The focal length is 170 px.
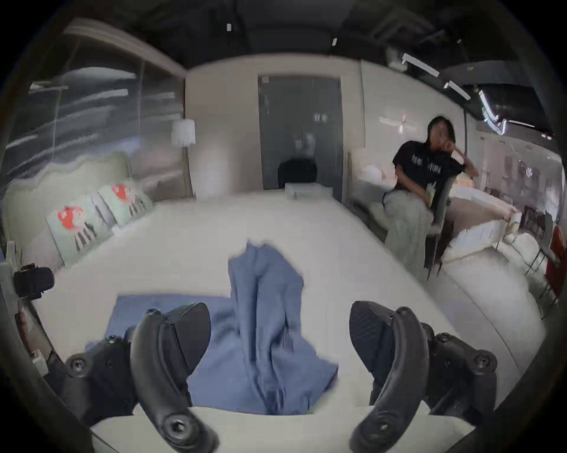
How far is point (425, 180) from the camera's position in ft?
2.752

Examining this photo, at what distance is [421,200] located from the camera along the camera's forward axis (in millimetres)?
831

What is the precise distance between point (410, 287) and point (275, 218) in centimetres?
61.7

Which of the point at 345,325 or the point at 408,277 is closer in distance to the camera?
the point at 345,325

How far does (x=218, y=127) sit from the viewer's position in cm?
243.8

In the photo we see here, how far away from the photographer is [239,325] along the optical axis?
0.927 feet

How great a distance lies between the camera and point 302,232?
25.60 inches

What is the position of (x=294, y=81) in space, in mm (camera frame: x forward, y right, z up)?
(2172, 196, 2517)

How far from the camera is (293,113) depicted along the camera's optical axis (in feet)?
7.984

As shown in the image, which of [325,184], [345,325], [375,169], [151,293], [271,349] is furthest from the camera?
[325,184]

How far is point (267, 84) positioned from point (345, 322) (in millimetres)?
3278

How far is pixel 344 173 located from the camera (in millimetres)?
2885

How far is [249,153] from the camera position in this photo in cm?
267.0

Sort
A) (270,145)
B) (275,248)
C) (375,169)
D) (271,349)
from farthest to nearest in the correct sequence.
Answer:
(270,145) > (375,169) > (275,248) > (271,349)

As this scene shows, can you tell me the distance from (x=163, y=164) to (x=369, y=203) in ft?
10.053

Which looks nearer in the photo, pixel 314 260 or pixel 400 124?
pixel 314 260

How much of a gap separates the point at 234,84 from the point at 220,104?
0.447 metres

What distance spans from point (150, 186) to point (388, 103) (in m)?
4.303

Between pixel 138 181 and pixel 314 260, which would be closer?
pixel 314 260

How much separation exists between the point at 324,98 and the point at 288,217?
2.766 meters

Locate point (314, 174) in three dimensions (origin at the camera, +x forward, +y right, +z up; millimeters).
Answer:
(1887, 359, 624)

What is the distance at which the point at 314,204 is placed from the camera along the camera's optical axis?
3.214 feet

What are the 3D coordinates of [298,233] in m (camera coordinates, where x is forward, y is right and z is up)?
(0.646, 0.056, -0.022)
